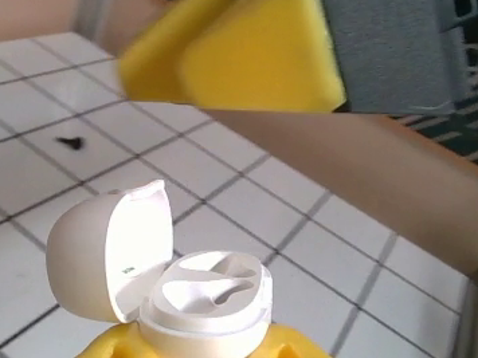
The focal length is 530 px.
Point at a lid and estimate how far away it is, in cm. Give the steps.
Location: (109, 251)
Endpoints: (97, 197), (130, 320)
Size in pixels = √((130 - 97)² + (320 - 197)²) = 127 px
Actual size ≈ 2.1 cm
Depth = focal length × actual size / size in pixels = 530 × 2.1 / 127 = 8.8 cm
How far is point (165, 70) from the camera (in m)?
0.20
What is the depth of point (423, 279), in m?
0.63
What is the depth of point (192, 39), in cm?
19.6
